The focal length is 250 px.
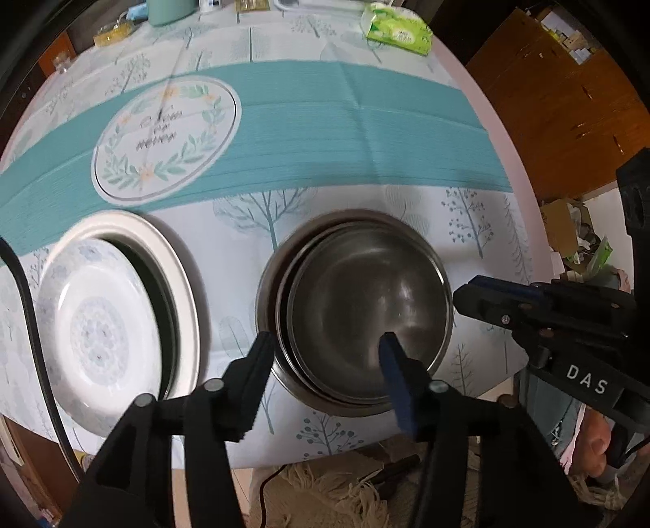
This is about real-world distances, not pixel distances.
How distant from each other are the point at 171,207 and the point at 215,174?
0.174 ft

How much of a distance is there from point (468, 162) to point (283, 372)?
1.140 ft

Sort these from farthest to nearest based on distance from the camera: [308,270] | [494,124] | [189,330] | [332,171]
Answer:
[494,124] → [332,171] → [189,330] → [308,270]

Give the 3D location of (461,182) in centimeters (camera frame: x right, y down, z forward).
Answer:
(18.0, -12.0, 27.3)

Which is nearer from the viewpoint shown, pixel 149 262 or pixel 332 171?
pixel 149 262

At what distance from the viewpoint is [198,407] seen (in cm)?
6.2

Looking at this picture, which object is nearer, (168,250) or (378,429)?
(168,250)

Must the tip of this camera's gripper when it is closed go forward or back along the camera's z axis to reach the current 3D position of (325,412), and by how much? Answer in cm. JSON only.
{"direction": "forward", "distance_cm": 2.2}

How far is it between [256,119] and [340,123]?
9.6 centimetres

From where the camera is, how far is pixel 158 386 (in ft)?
0.468

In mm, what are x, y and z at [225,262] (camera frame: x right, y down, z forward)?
(-84, -11, 204)

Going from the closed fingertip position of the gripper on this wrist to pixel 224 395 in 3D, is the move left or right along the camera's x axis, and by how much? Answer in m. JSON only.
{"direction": "left", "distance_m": 0.032}

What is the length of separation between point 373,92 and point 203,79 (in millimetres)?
233

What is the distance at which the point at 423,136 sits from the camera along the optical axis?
0.896ft

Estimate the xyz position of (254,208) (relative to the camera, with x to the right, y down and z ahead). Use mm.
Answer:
(-62, -61, 216)

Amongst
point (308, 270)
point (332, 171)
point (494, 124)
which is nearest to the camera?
point (308, 270)

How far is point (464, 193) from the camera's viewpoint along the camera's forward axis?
0.887 ft

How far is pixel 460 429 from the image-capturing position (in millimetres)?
54

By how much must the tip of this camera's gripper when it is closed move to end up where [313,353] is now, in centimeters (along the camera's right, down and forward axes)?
(-0.5, 1.2, 1.4)

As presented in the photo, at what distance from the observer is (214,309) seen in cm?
19.6

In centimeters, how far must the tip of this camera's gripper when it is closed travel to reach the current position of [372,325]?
4.6

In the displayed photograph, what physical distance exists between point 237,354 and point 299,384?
0.073 metres

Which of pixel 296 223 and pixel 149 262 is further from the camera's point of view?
pixel 296 223

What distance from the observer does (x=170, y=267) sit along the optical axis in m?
0.176

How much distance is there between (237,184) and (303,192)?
64mm

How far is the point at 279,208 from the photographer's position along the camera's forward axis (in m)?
0.221

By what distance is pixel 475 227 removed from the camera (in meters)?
0.265
